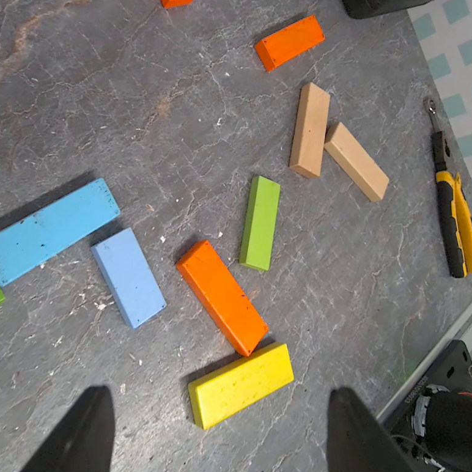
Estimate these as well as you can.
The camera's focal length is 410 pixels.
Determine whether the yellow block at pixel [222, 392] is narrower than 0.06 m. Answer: Yes.
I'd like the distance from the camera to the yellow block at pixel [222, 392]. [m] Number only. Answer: 0.303
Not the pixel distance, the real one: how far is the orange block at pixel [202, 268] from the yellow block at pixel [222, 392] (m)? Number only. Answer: 0.086
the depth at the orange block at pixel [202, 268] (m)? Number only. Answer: 0.317
